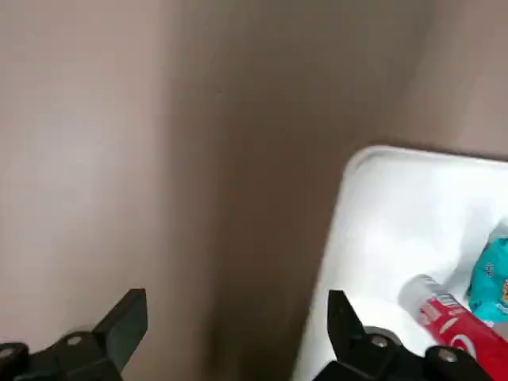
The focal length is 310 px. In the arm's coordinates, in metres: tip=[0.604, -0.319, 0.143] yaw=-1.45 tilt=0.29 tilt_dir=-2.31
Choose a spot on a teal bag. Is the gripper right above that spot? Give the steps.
Teal bag: at (489, 278)
Going straight down, the gripper lands at: (219, 200)
Gap right in the picture ≈ 0.296 m
Gap up in the picture ≈ -0.106 m
Picture right, in the arm's axes = (cos(yaw), sin(yaw)) = (cos(-1.45), sin(-1.45)) = (0.121, -0.993)
Picture up, in the arm's axes = (-sin(yaw), cos(yaw)) = (0.993, 0.121)
Move = gap right × picture right + gap up × picture up = 0.296 × (0.121, -0.993) + (-0.106) × (0.993, 0.121) = (-0.069, -0.307) m
Target = tip + move = (0.604, -0.319) + (-0.069, -0.307) = (0.535, -0.626) m
Distance to move = √((-0.069)² + (-0.307)²) = 0.315 m
Lined up (within 0.02 m)? 0.315 ≥ 0.02, so no
